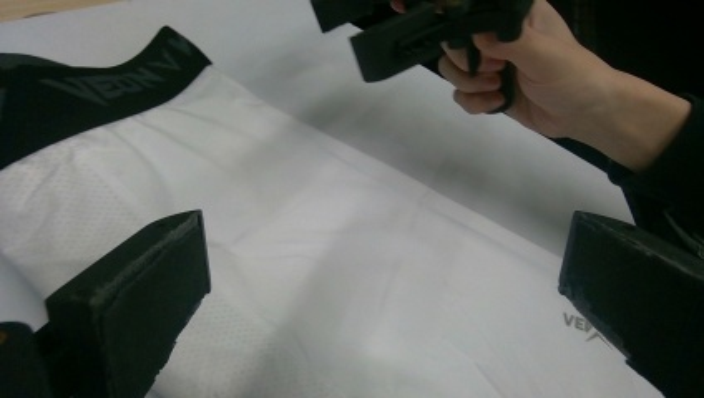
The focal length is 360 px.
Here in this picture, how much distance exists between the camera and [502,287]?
0.787 feet

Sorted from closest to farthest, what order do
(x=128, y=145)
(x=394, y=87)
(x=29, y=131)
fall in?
1. (x=29, y=131)
2. (x=128, y=145)
3. (x=394, y=87)

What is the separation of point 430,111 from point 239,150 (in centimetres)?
20.6

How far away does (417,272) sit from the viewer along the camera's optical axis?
223mm

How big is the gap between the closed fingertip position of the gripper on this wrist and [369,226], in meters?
0.121

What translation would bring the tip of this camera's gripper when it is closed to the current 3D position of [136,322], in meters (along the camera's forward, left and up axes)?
(-0.055, 0.045, -0.013)

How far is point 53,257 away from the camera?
14.8 centimetres

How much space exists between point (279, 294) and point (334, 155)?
119mm

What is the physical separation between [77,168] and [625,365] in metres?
0.331

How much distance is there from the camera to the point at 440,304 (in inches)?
8.42

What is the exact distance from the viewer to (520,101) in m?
0.256

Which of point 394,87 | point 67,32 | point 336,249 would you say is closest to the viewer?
point 336,249

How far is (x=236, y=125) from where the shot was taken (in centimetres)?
25.0

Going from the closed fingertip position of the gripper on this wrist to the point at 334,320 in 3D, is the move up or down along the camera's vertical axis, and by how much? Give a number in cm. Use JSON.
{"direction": "down", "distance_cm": 5.5}

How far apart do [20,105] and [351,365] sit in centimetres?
18.2

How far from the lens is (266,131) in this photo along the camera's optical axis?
25.7cm

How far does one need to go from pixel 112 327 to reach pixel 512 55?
0.228 m

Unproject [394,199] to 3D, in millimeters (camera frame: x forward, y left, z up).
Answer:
(259, -30, 0)

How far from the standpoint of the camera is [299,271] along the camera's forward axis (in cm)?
19.5

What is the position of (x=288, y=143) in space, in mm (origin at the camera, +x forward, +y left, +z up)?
(257, 46, 40)

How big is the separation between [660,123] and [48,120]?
34.6 cm

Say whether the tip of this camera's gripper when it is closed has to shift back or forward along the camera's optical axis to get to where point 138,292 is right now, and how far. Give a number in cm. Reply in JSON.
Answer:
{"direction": "back", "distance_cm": 5.5}

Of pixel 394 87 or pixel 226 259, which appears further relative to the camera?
pixel 394 87

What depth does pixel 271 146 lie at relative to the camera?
24.9cm

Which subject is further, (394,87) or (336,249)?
(394,87)

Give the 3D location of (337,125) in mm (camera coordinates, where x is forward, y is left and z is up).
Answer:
(293, 12, 60)

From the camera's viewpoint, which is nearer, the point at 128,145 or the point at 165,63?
the point at 128,145
